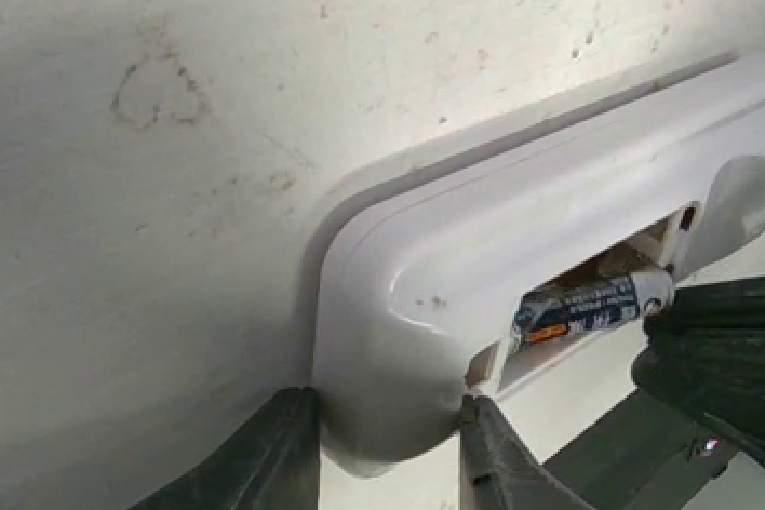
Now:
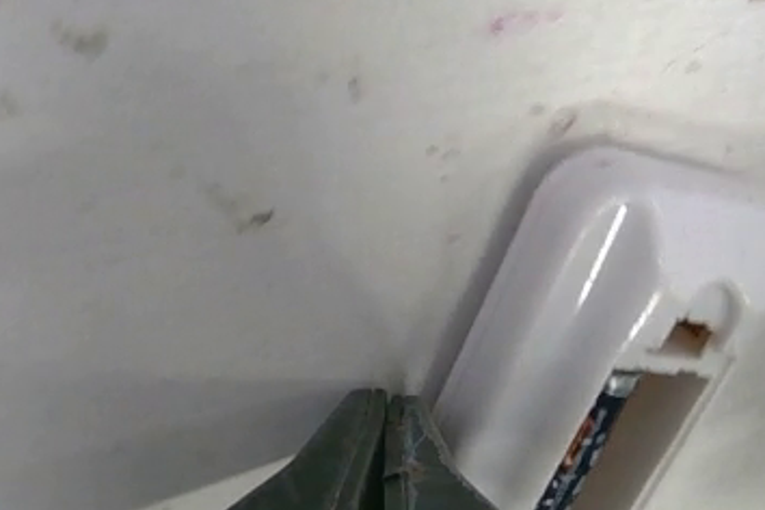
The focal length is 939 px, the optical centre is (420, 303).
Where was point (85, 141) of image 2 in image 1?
out of view
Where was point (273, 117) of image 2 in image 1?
out of view
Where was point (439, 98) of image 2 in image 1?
out of view
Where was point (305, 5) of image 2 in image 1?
out of view
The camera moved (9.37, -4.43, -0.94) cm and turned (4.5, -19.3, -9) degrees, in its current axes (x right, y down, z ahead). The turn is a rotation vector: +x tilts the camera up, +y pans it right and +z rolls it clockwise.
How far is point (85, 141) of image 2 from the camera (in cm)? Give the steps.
In image 1: out of view, so can't triangulate
Depth by eye ≈ 10.8 cm
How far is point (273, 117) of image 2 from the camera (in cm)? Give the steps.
In image 1: out of view, so can't triangulate
Depth by eye ≈ 11.6 cm
